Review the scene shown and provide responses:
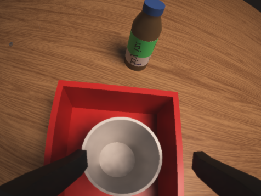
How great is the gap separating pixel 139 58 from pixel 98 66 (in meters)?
0.08

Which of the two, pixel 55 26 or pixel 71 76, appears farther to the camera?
pixel 55 26

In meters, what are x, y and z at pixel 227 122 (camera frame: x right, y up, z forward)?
(0.203, -0.052, 0.289)

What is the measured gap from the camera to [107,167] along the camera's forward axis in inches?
8.54

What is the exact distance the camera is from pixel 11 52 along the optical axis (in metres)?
0.28

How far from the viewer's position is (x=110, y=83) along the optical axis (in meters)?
0.28

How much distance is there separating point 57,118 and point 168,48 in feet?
0.92

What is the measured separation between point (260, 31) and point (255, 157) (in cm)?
62.0

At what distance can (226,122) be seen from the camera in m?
0.29

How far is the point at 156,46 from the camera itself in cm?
34.0

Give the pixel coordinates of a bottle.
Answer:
[144,34]

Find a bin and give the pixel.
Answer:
[107, 103]

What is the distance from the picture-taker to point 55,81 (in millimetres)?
268

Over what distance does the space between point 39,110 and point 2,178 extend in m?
0.14

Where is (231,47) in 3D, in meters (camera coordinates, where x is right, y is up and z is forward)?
(0.308, 0.156, 0.404)

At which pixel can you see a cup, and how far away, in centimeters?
(122, 156), 22.7 centimeters

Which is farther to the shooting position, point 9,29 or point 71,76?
point 9,29

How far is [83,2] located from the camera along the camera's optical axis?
1.231 feet

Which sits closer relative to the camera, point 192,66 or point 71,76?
point 71,76

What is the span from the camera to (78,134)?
234mm
